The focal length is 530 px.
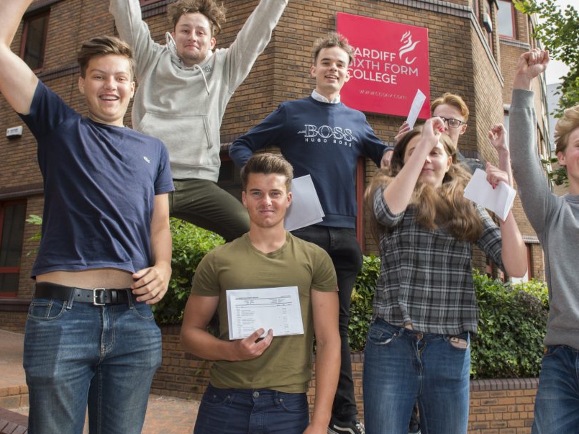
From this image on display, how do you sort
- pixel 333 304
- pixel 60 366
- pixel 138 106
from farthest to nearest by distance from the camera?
1. pixel 138 106
2. pixel 333 304
3. pixel 60 366

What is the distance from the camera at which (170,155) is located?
278 centimetres

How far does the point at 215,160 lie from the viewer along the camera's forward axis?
291cm

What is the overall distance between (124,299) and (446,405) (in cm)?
129

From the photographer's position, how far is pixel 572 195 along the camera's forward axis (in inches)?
90.1

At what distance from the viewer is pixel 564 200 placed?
7.43ft

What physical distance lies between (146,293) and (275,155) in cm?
77

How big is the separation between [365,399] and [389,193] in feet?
2.79

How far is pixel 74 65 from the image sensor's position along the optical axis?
34.6 feet

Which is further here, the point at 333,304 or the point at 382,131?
the point at 382,131

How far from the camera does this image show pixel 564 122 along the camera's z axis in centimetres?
230

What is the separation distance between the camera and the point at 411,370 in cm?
211

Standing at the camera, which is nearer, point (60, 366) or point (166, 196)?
point (60, 366)

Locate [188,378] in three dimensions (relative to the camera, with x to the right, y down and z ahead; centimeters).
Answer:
(-98, 157, 528)

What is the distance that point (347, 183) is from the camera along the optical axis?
2.88 m

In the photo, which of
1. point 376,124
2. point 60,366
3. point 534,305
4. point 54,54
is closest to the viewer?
point 60,366

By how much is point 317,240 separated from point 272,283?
0.70 m

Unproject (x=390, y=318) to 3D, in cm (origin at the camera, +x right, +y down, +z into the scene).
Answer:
(41, 42, 218)

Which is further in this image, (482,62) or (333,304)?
(482,62)

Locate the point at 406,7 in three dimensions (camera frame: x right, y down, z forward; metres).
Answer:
(1.94, -3.46, 8.63)

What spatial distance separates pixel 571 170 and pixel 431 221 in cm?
68

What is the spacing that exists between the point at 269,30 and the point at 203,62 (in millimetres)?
408

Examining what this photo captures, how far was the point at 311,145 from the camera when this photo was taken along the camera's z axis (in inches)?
113
